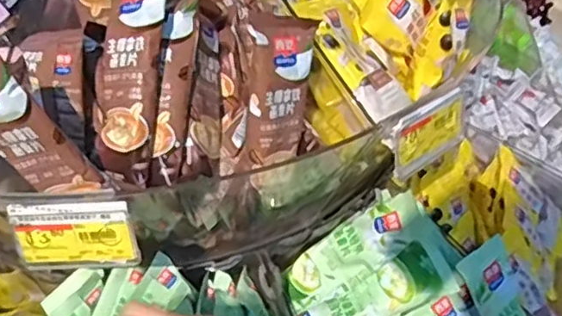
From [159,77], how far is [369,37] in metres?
0.202

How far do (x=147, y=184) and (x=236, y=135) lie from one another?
0.088 metres

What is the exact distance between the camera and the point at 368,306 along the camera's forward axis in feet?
1.762

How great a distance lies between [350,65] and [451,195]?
25.7 cm

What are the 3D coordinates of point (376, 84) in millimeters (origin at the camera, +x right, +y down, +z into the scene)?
(75, -58, 493)

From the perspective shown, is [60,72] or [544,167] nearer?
[60,72]

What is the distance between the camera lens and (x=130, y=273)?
497 millimetres

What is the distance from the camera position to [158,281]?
0.498 meters

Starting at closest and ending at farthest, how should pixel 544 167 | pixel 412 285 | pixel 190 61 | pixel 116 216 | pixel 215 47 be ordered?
pixel 116 216
pixel 190 61
pixel 215 47
pixel 412 285
pixel 544 167

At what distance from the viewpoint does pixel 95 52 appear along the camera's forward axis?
17.32 inches

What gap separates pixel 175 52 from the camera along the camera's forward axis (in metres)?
0.432

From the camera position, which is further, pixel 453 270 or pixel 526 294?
pixel 526 294

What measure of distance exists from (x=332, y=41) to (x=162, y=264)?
0.223 m

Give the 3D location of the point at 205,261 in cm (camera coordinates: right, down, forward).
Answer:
(-6.6, 9.0, 54.3)

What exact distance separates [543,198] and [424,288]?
11.98 inches

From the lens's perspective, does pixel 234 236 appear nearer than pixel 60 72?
No

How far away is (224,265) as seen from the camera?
1.785 ft

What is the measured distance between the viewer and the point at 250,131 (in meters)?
0.458

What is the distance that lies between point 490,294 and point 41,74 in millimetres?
409

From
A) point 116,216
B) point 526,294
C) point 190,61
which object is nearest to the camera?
point 116,216

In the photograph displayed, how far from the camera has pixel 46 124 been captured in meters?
0.374

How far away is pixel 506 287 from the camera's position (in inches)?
22.27

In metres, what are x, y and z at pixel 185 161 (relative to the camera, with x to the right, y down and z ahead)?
(-0.066, 0.002, 0.435)
